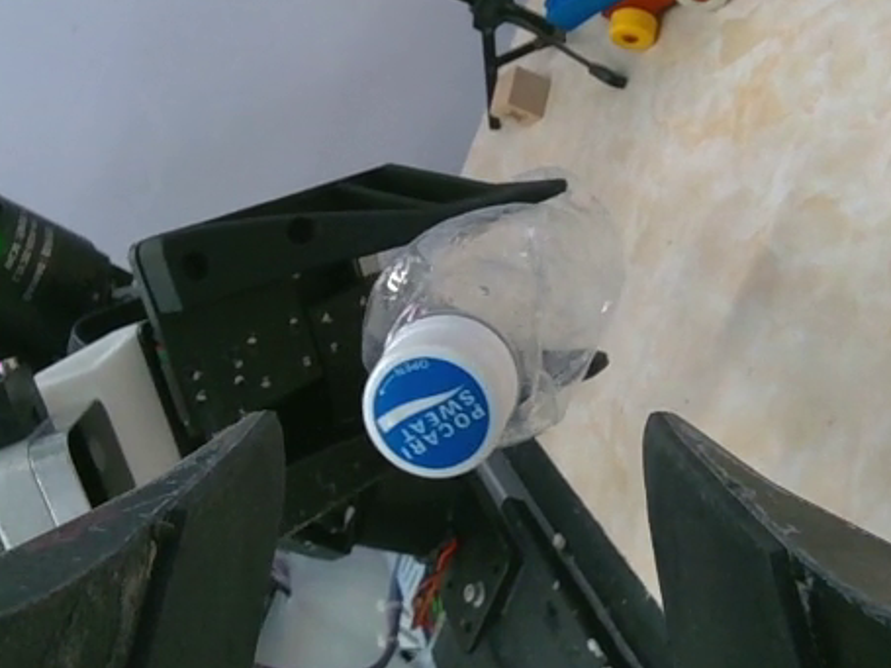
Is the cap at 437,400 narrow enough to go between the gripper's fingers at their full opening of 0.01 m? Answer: No
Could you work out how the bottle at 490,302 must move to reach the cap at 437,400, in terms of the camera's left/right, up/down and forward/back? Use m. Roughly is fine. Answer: 0.01 m left, 0.02 m down, 0.04 m back
